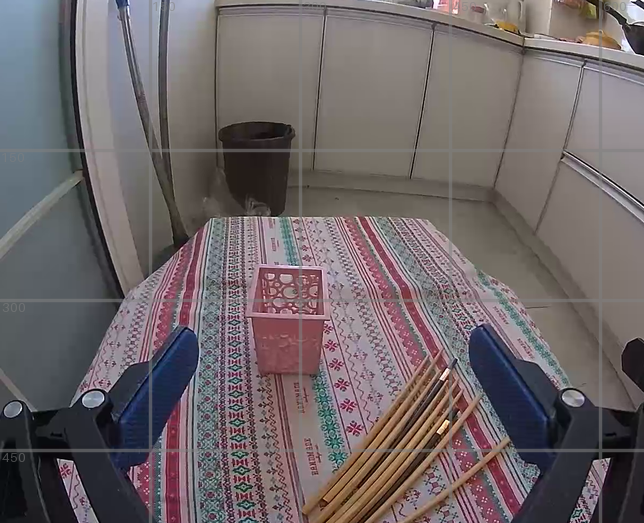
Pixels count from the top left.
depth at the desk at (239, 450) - 279 mm.
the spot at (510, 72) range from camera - 1009 mm.
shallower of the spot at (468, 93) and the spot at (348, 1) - The spot at (348, 1).
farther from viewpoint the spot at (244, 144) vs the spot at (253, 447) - The spot at (244, 144).
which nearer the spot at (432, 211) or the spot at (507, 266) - The spot at (507, 266).
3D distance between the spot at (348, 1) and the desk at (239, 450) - 1248 mm.
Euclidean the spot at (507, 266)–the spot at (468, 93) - 679 mm.
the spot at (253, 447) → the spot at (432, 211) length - 1185 mm.
